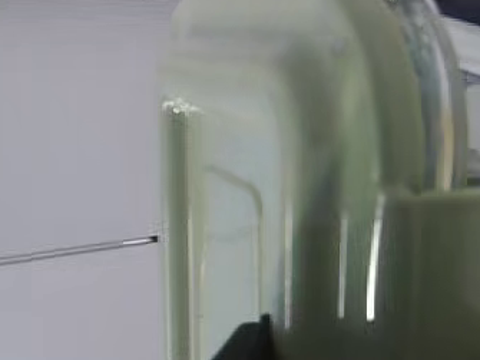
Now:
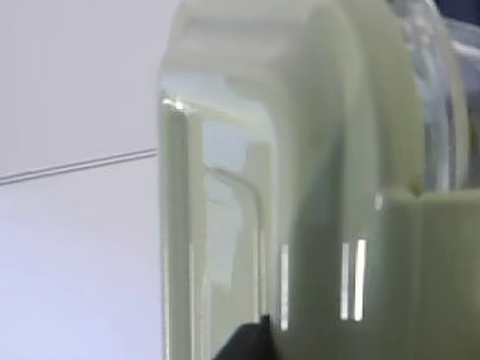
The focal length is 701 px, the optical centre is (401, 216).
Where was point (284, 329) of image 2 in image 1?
moved
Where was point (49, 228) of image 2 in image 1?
out of view
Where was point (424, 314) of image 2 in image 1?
moved
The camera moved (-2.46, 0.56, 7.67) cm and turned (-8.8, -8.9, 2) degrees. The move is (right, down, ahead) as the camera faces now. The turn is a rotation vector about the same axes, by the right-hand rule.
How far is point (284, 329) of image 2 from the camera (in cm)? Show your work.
In image 1: it moved, so can't triangulate
Depth ≈ 10.3 cm
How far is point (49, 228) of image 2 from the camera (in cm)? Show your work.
In image 1: out of view, so can't triangulate
Depth ≈ 81.2 cm
